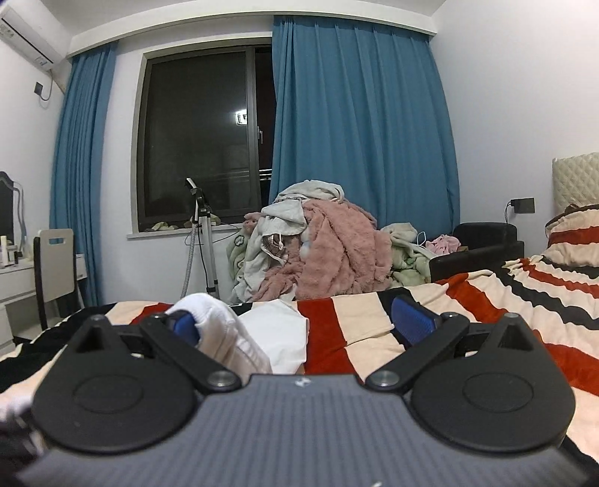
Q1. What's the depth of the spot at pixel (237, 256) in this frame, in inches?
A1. approx. 59.1 inches

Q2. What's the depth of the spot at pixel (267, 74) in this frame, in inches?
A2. approx. 73.8 inches

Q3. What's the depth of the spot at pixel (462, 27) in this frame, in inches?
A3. approx. 55.3 inches

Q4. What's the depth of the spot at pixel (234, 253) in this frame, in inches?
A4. approx. 59.6 inches

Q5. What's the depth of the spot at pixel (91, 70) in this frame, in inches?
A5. approx. 56.3 inches

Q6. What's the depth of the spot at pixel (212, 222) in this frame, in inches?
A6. approx. 67.5 inches

